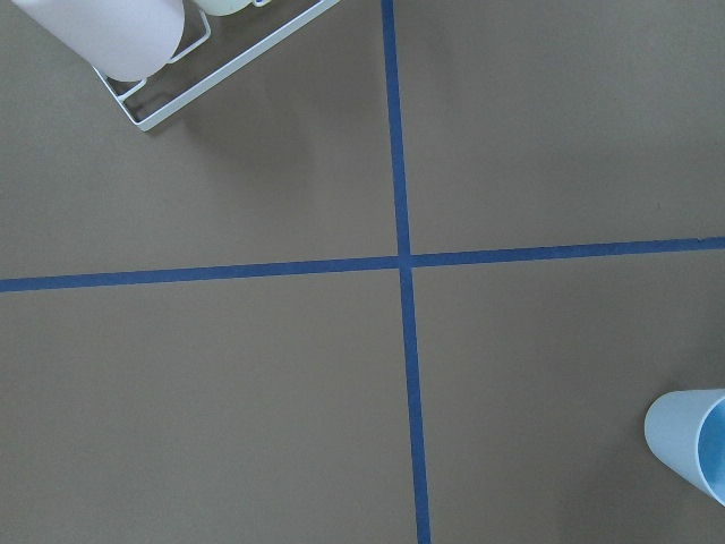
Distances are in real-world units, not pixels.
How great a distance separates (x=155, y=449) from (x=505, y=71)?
0.41m

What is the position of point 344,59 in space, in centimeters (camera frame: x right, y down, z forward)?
(-1.5, -17.7, 43.3)

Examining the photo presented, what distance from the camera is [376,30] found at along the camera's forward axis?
0.43 m

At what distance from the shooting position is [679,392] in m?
0.39

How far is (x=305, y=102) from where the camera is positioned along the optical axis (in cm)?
43.0

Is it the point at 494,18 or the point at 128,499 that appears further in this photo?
the point at 494,18

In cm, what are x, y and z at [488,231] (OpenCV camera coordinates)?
(10.0, -3.4, 41.9)

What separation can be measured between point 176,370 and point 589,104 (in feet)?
1.29

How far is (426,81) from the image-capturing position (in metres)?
0.43

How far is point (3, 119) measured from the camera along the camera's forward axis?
0.43 meters

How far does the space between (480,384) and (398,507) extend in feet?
0.37

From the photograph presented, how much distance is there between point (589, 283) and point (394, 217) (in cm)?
16.2

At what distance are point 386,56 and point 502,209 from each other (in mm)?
157

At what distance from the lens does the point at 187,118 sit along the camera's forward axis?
1.412ft

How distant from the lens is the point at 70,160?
0.43 meters

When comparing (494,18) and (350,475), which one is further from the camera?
(494,18)

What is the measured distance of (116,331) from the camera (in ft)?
1.36

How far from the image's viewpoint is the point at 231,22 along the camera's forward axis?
43.5cm

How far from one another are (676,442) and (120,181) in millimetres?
453

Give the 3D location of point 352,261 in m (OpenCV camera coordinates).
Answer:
(-0.008, -0.011, 0.418)
